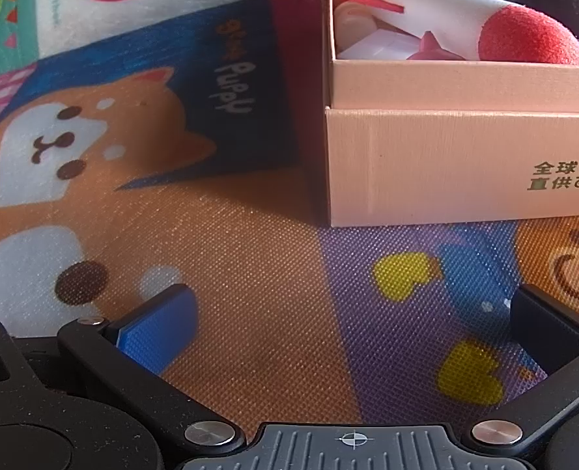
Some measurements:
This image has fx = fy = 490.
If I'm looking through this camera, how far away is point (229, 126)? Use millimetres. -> 243mm
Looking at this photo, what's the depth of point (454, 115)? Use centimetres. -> 14.4cm
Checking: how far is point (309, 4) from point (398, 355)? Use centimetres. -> 27.1cm
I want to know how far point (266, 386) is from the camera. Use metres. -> 0.141m
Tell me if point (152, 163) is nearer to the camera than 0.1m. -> No
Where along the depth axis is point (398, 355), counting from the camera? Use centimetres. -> 14.3cm
